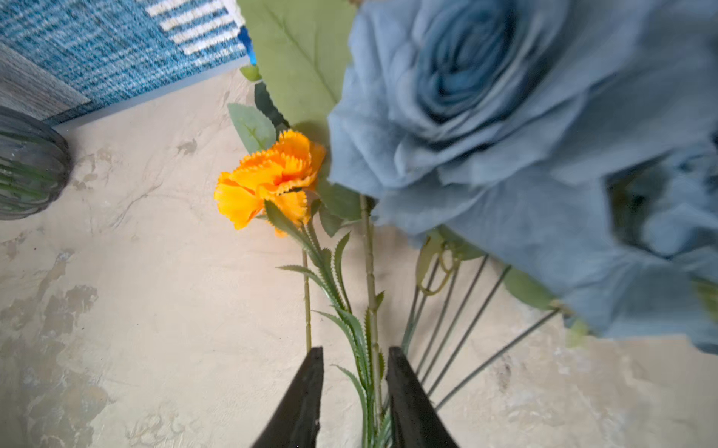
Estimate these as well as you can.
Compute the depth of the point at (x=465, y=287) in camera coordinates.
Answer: 17.7 cm
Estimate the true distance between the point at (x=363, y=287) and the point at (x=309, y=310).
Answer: 4.4 cm
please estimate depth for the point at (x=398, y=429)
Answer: 7.2 cm
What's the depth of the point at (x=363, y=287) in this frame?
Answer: 18.9 cm
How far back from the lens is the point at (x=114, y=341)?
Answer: 22.0 cm
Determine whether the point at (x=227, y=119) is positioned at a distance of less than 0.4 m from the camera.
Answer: Yes
